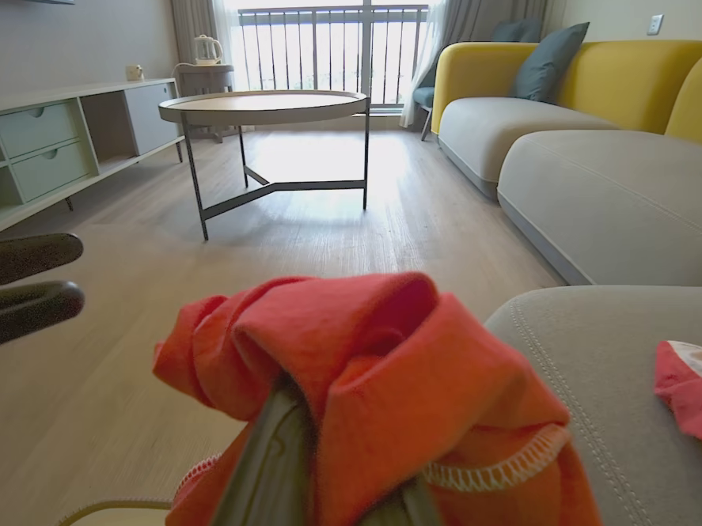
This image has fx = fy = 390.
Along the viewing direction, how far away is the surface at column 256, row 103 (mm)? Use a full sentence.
The range from the camera to the surface at column 256, row 103 is 1400 mm.
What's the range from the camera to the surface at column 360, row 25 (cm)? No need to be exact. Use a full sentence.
The surface at column 360, row 25 sits 328 cm from the camera.
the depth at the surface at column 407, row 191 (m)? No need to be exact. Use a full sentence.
The range from the camera to the surface at column 407, row 191 is 1.95 m.
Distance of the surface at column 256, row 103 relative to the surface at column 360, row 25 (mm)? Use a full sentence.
A straight line from the surface at column 360, row 25 to the surface at column 256, row 103 would be 2393 mm long.
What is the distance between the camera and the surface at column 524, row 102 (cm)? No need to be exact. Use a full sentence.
Along the camera's viewing axis, the surface at column 524, row 102 is 208 cm out.
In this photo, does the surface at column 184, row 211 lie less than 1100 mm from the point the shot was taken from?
no
